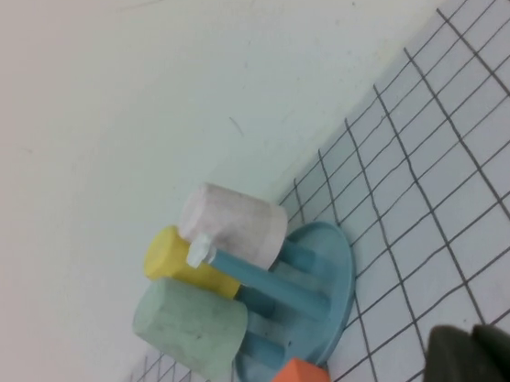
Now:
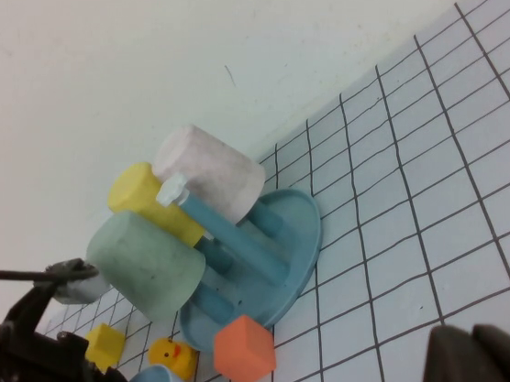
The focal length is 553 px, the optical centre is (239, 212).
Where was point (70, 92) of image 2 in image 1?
[91, 173]
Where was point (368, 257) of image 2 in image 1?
[403, 278]
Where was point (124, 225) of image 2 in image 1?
[162, 293]
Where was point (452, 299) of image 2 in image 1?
[493, 306]
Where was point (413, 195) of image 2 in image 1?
[434, 207]
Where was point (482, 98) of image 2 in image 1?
[481, 98]
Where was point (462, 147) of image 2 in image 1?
[472, 151]
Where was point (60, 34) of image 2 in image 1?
[72, 123]
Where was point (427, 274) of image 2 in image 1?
[464, 285]
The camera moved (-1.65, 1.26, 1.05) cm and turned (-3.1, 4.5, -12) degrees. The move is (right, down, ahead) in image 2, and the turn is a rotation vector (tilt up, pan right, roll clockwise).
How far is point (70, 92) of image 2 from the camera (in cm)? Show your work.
In image 1: (91, 173)
Lens distortion: small
Corrected for the turn = (91, 173) rotated by (3.1, -4.5, 12) degrees = (57, 106)
Disparity in y = 106 - 92 = 14 px
Pixels from centre = 106 - 212 = -106 px
Depth = (focal length * move down - pixels from centre * move ahead) / disparity = (553 * 1.26 - (-106) * 1.05) / 14 = (696.78 - (-111.3)) / 14 = 808.08 / 14 = 57.7 cm
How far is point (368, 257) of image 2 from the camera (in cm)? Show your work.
In image 1: (403, 278)
Lens distortion: small
Corrected for the turn = (403, 278) rotated by (3.1, -4.5, 12) degrees = (342, 274)
Disparity in x = 342 - 368 = -26 px
Pixels from centre = 342 - 239 = 103 px
Depth = (focal length * move right - pixels from centre * move ahead) / disparity = (553 * (-1.65) - 103 * 1.05) / (-26) = (-912.45 - 108.15) / (-26) = -1020.6 / (-26) = 39.3 cm
